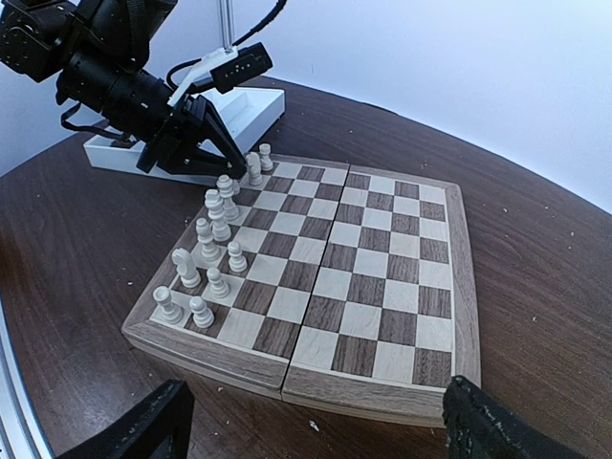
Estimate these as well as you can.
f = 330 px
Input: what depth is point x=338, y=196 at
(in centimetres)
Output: 35.8
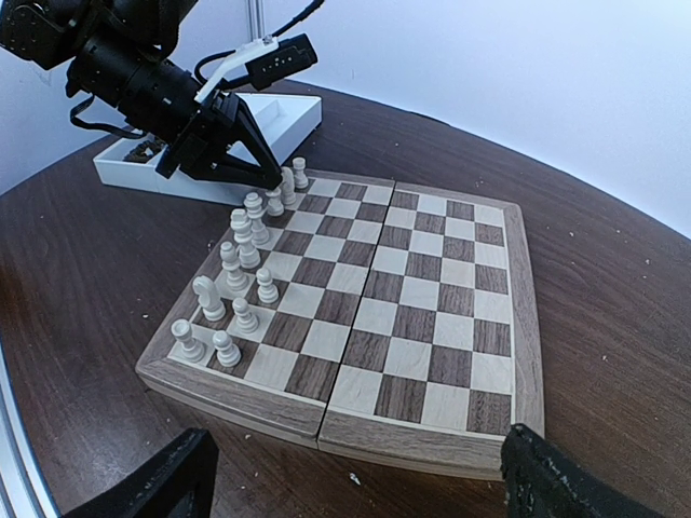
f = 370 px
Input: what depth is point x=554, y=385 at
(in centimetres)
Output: 24.6
